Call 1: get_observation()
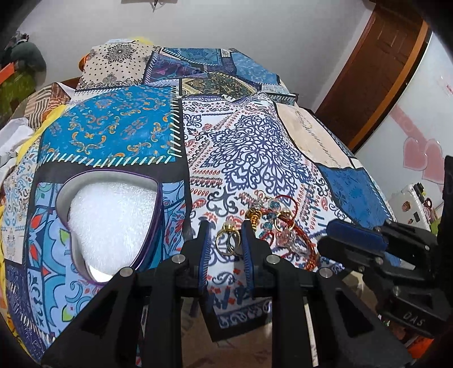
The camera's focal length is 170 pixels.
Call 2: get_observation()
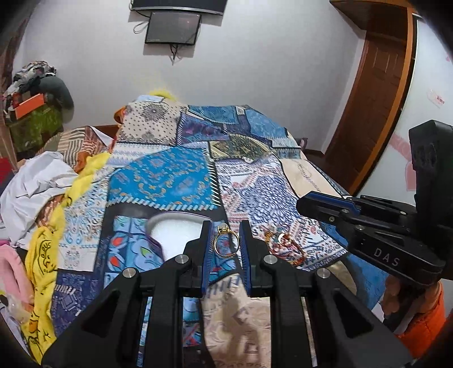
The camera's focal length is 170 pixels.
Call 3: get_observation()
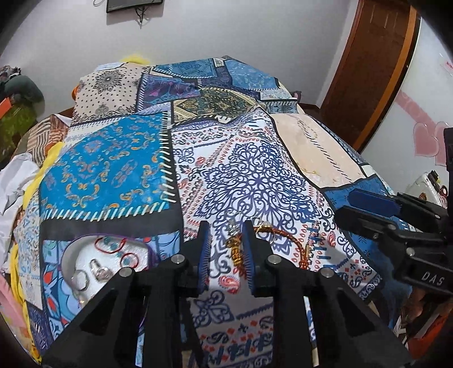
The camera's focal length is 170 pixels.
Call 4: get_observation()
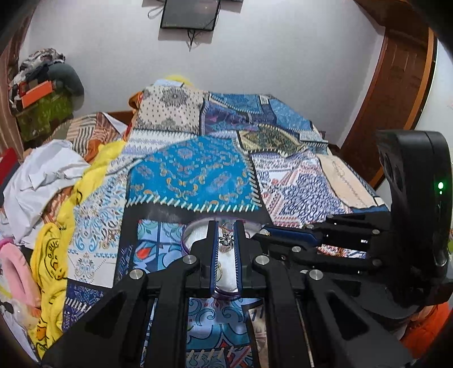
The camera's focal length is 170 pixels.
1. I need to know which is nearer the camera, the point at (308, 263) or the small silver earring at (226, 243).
The point at (308, 263).
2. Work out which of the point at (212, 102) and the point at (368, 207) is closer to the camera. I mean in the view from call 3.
The point at (368, 207).
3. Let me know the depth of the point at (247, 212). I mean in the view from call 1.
Approx. 13.9 cm.
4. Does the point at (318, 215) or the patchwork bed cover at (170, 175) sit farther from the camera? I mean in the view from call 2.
The patchwork bed cover at (170, 175).
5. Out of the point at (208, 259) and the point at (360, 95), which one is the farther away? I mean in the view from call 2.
The point at (360, 95).
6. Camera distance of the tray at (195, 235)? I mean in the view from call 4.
Approx. 20.4 cm.
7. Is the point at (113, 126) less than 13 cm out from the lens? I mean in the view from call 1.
No.
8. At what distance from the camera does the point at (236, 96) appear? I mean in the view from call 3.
Approx. 42.6 cm.
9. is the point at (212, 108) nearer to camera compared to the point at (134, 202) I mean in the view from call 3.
No.
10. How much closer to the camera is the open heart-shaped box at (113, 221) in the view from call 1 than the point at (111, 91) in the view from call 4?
96.9 cm.
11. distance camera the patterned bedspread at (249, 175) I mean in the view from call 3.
Approx. 17.4 cm.
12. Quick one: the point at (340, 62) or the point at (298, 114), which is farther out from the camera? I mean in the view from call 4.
The point at (340, 62).
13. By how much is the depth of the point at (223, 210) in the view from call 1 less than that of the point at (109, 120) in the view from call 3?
23.5 cm.
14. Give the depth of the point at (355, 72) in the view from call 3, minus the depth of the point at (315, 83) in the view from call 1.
-46.0 cm.
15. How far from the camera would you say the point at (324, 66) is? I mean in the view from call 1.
Approx. 144.2 cm.
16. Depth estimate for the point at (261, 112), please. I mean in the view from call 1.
Approx. 23.2 cm.
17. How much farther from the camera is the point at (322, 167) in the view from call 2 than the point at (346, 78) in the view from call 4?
67.7 cm.
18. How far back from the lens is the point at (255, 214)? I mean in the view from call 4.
Approx. 27.0 cm.
